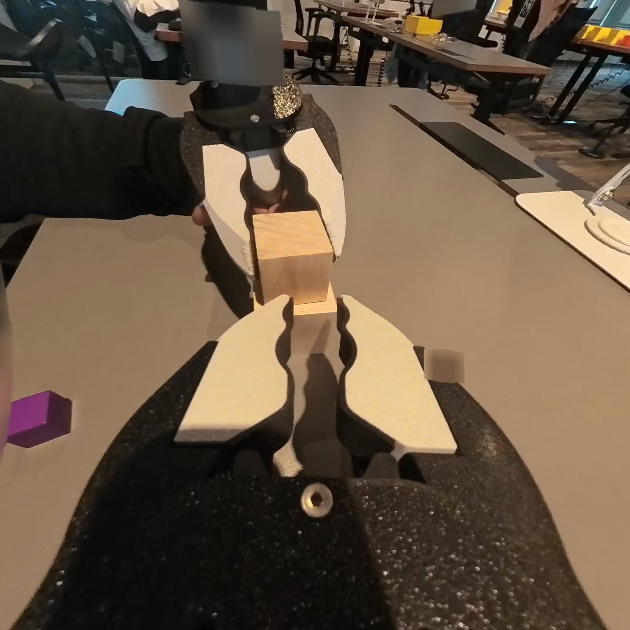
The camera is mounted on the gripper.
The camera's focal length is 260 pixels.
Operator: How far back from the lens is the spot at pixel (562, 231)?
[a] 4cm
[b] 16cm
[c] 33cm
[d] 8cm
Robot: c
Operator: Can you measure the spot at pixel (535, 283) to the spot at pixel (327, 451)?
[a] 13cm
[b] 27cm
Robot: b
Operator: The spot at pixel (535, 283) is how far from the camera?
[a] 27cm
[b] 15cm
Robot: a
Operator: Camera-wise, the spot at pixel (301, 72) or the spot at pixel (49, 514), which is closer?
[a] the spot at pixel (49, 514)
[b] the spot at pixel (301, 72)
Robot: a
